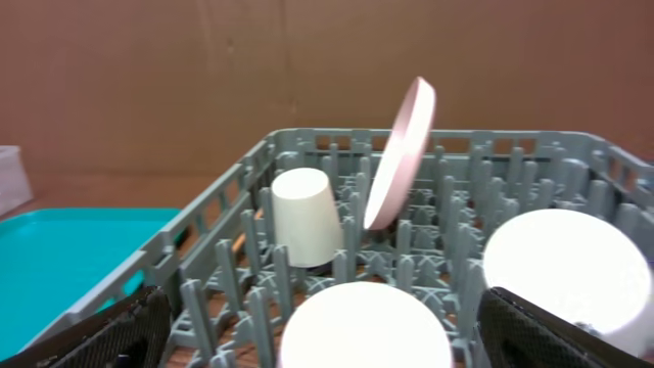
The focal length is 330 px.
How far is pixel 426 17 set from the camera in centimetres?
50.6

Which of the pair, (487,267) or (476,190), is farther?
(476,190)

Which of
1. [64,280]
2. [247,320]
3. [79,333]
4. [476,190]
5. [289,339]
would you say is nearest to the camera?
[79,333]

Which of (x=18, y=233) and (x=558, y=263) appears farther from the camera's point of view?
(x=18, y=233)

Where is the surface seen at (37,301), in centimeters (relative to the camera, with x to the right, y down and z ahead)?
(-31.6, 13.1, 36.2)

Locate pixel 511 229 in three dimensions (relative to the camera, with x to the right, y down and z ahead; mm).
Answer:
(152, 38, 268)

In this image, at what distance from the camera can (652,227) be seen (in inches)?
13.12

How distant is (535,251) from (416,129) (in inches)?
5.37

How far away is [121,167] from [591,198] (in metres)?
0.827

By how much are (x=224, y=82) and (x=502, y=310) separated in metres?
0.595

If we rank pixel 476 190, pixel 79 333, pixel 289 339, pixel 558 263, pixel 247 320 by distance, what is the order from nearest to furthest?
pixel 79 333
pixel 289 339
pixel 558 263
pixel 247 320
pixel 476 190

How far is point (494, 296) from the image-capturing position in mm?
88

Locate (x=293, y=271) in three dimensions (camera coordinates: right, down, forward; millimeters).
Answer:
(-33, 95, 356)

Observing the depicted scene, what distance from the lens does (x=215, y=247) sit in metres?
0.366

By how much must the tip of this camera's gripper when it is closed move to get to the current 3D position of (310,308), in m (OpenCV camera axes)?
(-0.009, 0.046, 0.119)

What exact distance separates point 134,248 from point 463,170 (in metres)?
0.495

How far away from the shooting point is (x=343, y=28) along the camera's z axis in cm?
52.7

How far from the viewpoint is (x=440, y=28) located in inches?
20.04

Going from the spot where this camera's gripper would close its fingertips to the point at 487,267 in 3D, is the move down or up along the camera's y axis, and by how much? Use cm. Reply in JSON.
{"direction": "down", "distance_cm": 3.1}

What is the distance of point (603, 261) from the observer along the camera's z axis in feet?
0.750

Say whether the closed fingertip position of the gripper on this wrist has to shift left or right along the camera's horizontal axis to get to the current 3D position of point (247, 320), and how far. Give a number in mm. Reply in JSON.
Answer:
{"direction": "left", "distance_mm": 66}

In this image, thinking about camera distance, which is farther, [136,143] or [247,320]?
[136,143]

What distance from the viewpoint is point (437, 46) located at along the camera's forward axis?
0.521 metres

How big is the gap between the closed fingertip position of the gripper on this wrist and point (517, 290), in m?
0.202

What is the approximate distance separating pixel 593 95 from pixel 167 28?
709mm

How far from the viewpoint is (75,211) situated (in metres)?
0.528

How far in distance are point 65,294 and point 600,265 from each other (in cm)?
50.6
